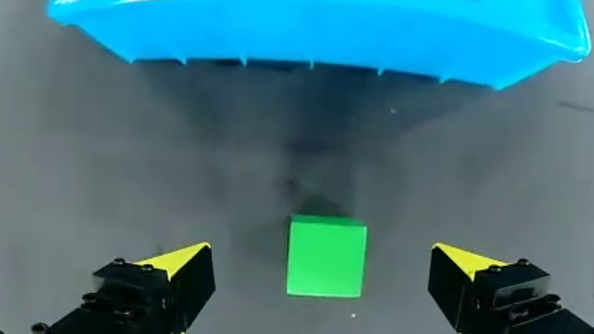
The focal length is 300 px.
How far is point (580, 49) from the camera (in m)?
0.083
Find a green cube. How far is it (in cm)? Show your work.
Pixel: (327, 246)
Edge pixels: (289, 254), (363, 259)
Size in pixels = sqrt((363 - 289)**2 + (259 - 254)**2) = 74 px
Actual size ~ 2.9 cm
Depth = focal length * actual size / size in pixels = 300 * 2.9 / 74 = 11.8 cm
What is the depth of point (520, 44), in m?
0.095
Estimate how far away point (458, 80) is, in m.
0.154
